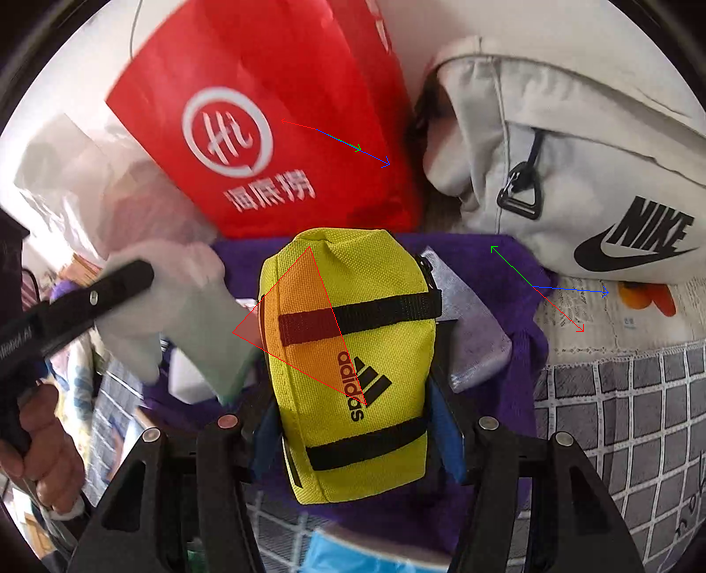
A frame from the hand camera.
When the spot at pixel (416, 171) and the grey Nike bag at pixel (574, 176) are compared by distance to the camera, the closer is the grey Nike bag at pixel (574, 176).
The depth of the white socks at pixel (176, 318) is 13.1cm.
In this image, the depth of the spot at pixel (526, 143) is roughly 12.7cm.
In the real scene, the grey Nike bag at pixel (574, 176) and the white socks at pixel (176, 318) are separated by 25.7cm, point to point.
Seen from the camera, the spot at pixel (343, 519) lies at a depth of 11.9cm.
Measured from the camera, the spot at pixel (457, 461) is 6.7cm away.
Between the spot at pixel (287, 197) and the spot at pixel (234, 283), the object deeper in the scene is the spot at pixel (234, 283).
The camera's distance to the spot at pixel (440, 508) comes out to 12.8cm.
